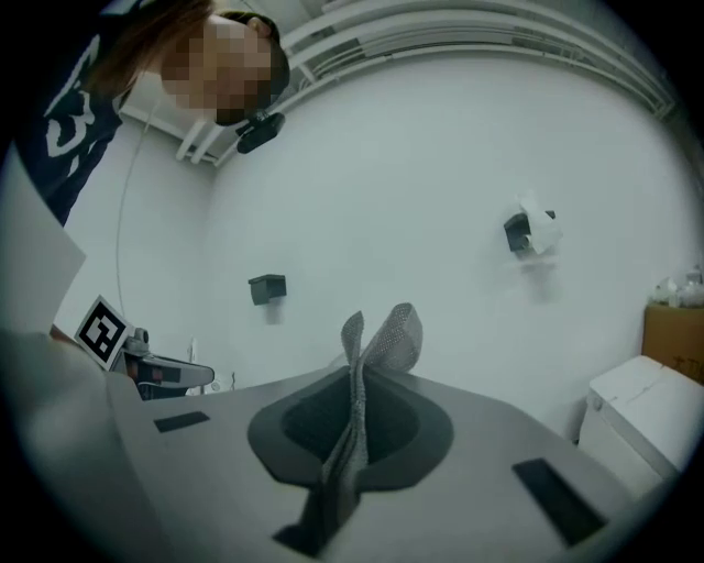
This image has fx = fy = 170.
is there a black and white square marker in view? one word Yes
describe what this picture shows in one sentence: A fisheye gripper view of grey fabric held between dark jaws, with a person leaning in at the upper left and a plain white wall behind.
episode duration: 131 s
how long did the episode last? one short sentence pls The episode lasted 131 s.
Guess how far the cloth @ [381, 341] is from the lens. Close to 11 cm.
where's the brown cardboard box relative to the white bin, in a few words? behind the white bin
